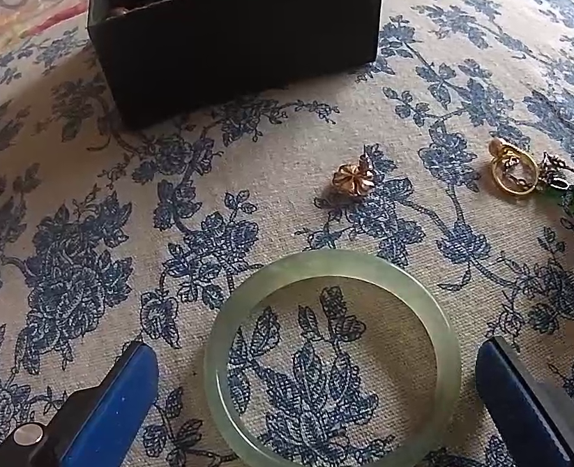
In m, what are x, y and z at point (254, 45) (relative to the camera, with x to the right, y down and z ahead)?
(-0.015, -0.080, 0.172)

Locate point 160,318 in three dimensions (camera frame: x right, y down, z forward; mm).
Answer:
(-40, 27, 130)

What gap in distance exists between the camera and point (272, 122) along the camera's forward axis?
18.1 centimetres

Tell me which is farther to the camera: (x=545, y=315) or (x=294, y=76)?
(x=294, y=76)

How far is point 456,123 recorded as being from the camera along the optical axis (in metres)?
0.174

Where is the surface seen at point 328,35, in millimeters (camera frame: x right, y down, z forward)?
(18, -90, 180)

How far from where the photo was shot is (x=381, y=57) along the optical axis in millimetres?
207

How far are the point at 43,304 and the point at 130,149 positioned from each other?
7.8cm

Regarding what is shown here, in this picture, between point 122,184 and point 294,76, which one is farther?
point 294,76

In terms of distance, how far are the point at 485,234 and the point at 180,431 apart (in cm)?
11.8

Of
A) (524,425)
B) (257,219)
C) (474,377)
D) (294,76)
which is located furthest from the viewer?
(294,76)

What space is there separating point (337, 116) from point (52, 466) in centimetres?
16.4

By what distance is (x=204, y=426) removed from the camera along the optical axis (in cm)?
11.0

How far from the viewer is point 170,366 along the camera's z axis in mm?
121

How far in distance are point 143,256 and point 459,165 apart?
0.411 feet

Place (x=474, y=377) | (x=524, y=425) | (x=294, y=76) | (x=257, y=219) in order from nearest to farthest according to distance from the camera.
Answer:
(x=524, y=425) < (x=474, y=377) < (x=257, y=219) < (x=294, y=76)

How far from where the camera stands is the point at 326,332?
0.124 metres

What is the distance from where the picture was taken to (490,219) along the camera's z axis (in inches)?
5.65

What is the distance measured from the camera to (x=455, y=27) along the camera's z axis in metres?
0.228

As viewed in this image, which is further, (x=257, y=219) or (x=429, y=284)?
(x=257, y=219)

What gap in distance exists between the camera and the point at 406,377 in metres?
0.114

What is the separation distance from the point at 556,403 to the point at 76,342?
0.137 meters
